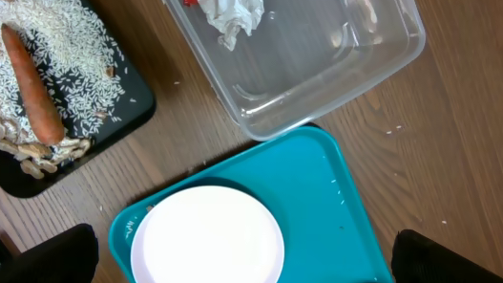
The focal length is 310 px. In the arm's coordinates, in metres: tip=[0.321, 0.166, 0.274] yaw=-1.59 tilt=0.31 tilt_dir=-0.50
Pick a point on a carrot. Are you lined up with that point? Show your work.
Carrot: at (31, 83)
Spot straight below the gripper: (210, 118)
Gap right in the image ≈ -0.185 m
Gap up in the image ≈ 0.040 m
Image right, in the arm's axes = (cos(yaw), sin(yaw)) = (cos(-1.59), sin(-1.59)) = (-0.019, -1.000)
Image up, in the arm's axes = (-sin(yaw), cos(yaw)) = (1.000, -0.019)
Move = gap right × image right + gap up × image up = -0.185 × (-0.019, -1.000) + 0.040 × (1.000, -0.019) = (0.044, 0.184) m
Goal = tip + move = (0.321, 0.166) + (0.044, 0.184) = (0.365, 0.350) m
Distance to move = √(0.044² + 0.184²) = 0.189 m
Lined up (within 0.02 m)? 0.189 ≥ 0.02, so no
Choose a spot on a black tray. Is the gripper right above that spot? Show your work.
Black tray: at (112, 102)
Spot straight below the gripper: (210, 118)
Gap right in the image ≈ -0.110 m
Gap up in the image ≈ 0.019 m
Image right, in the arm's axes = (cos(yaw), sin(yaw)) = (cos(-1.59), sin(-1.59)) = (-0.019, -1.000)
Image up, in the arm's axes = (-sin(yaw), cos(yaw)) = (1.000, -0.019)
Move = gap right × image right + gap up × image up = -0.110 × (-0.019, -1.000) + 0.019 × (1.000, -0.019) = (0.021, 0.110) m
Goal = tip + move = (0.321, 0.166) + (0.021, 0.110) = (0.342, 0.276) m
Distance to move = √(0.021² + 0.110²) = 0.112 m
Lined up (within 0.02 m)? 0.112 ≥ 0.02, so no
